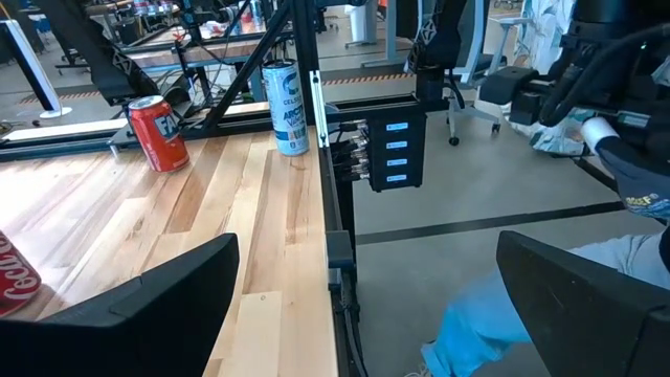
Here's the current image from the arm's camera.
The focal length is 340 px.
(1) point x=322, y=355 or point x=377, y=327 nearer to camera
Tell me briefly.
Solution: Should be point x=322, y=355.
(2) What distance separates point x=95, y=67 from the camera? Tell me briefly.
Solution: Depth: 57.4 cm.
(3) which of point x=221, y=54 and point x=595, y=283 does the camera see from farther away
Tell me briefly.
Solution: Point x=221, y=54 lies farther out.
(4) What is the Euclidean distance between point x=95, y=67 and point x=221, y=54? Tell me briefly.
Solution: About 114.7 cm, straight-line.
